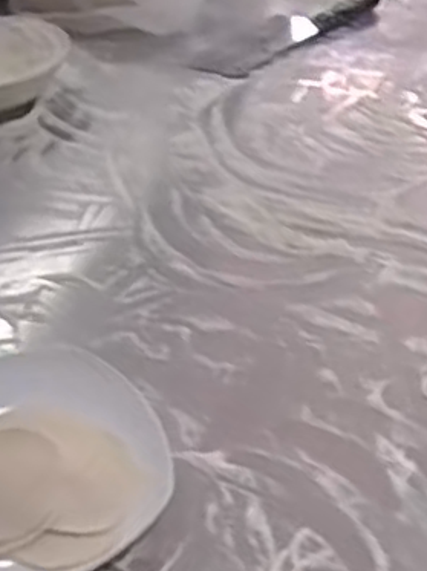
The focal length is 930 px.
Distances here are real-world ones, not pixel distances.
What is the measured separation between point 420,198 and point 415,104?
0.174 m

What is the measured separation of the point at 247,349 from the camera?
65.6 cm

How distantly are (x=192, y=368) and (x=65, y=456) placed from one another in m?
0.122

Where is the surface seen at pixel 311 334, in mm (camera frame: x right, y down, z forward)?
(70, 35, 669)

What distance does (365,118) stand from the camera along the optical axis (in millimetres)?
923

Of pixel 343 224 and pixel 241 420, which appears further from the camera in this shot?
pixel 343 224

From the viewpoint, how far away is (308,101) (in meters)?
0.943

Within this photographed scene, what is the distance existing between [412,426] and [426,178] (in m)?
0.298

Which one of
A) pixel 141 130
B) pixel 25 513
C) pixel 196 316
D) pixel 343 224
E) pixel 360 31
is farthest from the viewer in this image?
pixel 360 31

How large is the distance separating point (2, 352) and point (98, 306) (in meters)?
0.077

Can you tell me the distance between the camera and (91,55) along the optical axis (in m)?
1.047

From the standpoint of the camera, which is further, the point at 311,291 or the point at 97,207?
the point at 97,207

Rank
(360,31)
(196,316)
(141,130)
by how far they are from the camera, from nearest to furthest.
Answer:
(196,316), (141,130), (360,31)

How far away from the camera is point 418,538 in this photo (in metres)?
0.531

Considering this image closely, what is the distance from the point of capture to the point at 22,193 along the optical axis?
2.726ft

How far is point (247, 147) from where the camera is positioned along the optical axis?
0.874 meters

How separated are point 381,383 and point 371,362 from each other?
0.067 feet

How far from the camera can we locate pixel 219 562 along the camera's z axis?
52.2 cm

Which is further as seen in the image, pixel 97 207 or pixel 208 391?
pixel 97 207

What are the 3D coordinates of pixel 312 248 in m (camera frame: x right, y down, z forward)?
(0.080, -0.030, 0.750)

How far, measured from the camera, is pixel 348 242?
0.757 m

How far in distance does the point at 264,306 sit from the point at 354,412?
0.114m

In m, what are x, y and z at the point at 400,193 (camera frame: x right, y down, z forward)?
(0.162, -0.080, 0.811)
